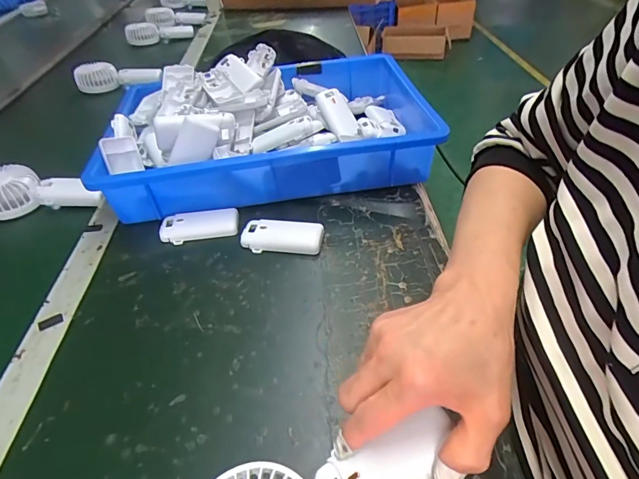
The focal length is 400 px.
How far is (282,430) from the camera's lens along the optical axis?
309 mm

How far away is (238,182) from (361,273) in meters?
0.184

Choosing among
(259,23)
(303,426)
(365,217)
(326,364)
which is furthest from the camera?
(259,23)

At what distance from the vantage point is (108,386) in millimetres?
347

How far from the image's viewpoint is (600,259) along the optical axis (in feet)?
0.729

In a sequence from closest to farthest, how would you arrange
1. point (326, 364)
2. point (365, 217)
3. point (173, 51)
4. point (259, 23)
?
point (326, 364) → point (365, 217) → point (259, 23) → point (173, 51)

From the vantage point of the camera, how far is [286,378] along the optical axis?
0.341m

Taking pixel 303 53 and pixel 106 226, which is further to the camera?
pixel 303 53

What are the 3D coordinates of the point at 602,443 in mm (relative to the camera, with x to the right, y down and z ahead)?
(141, 102, 200)

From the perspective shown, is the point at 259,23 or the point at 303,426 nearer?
the point at 303,426

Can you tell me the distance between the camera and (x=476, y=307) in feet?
0.777

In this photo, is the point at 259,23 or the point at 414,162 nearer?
the point at 414,162

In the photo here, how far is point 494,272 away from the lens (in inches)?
10.03

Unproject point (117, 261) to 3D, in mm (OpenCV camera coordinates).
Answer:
(-238, 25, 473)

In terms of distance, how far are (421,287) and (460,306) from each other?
0.165 metres

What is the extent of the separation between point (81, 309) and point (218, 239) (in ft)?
0.521

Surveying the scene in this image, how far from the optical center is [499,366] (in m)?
0.221

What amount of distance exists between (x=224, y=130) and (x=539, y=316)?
1.335 feet

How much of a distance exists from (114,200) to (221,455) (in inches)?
12.93

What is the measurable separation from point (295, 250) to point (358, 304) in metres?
0.104

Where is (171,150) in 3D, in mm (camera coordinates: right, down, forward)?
(-184, -111, 500)

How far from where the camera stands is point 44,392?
0.350 m

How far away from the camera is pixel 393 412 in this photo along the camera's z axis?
8.62 inches
